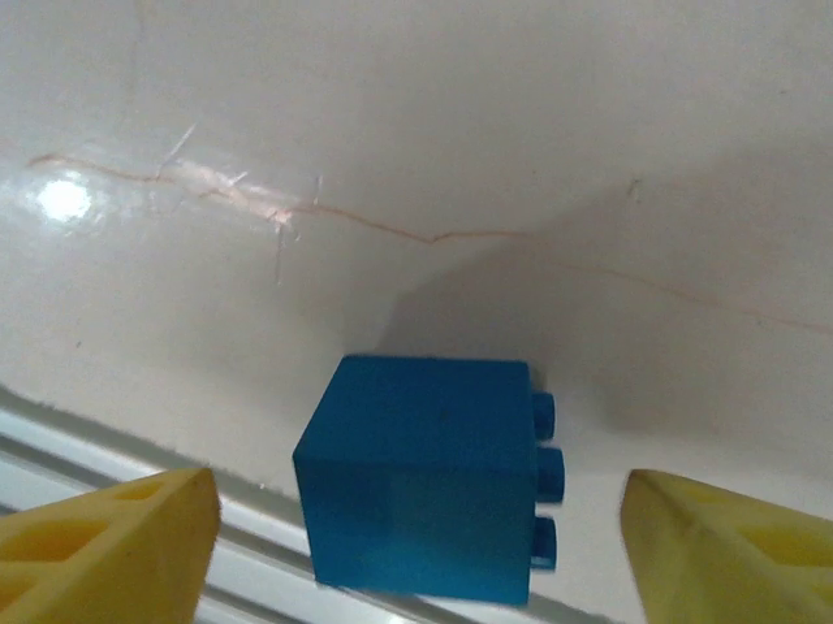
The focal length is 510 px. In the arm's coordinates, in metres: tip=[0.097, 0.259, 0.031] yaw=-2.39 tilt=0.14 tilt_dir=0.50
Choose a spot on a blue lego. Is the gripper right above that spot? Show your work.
Blue lego: at (423, 471)
Where the gripper would land: (421, 494)
Offset right in the image ~ 0.002 m
Offset up in the image ~ 0.015 m
Image right, in the arm's axes = (cos(yaw), sin(yaw)) = (cos(-2.39), sin(-2.39)) = (-0.731, -0.683)
Image up, in the arm's axes = (-sin(yaw), cos(yaw)) = (0.683, -0.731)
Move = offset right * image right + offset up * image up = 0.002 * (-0.731, -0.683) + 0.015 * (0.683, -0.731) = (0.009, -0.012) m
Goal = tip + move = (0.097, 0.259) + (0.009, -0.012) = (0.106, 0.247) m
Distance to move = sqrt(0.009**2 + (-0.012)**2) = 0.015 m
Lined up (within 0.02 m)? 0.015 < 0.02, so yes
